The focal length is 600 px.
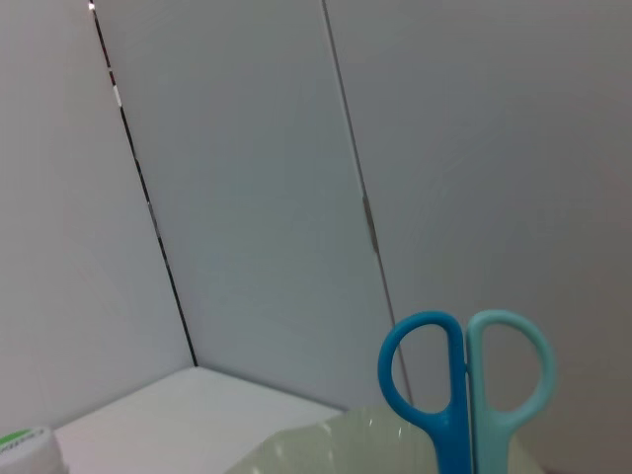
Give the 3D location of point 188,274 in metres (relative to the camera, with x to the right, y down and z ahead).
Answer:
(-0.169, 0.045, 0.753)

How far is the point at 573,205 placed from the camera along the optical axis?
351 millimetres

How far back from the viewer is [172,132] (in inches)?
26.69

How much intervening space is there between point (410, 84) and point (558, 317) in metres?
0.18

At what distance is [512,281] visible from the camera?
39.7cm

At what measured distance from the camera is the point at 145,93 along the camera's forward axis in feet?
2.29

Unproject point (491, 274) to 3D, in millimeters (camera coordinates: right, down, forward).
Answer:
(115, 24, 408)

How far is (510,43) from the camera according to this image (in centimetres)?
35.0

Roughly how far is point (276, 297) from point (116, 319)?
255 mm

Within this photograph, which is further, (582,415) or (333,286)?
(333,286)

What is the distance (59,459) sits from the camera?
0.24m

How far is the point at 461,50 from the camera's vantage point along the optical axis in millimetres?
375

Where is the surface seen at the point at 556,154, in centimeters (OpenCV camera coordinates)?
(13.6, -4.9, 34.9)

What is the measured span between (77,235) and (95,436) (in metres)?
0.23

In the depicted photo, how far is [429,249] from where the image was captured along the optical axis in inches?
17.41

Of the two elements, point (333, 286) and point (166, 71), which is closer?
point (333, 286)

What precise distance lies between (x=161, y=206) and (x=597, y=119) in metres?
0.55

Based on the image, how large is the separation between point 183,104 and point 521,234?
0.40 meters

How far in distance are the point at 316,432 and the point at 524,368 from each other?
15.9 centimetres

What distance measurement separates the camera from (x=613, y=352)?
35.9 cm

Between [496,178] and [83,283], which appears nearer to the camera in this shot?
[496,178]

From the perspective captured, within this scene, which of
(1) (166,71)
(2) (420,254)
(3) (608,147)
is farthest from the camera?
(1) (166,71)

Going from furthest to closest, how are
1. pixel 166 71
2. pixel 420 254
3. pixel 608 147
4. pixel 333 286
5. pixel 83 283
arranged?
pixel 83 283, pixel 166 71, pixel 333 286, pixel 420 254, pixel 608 147
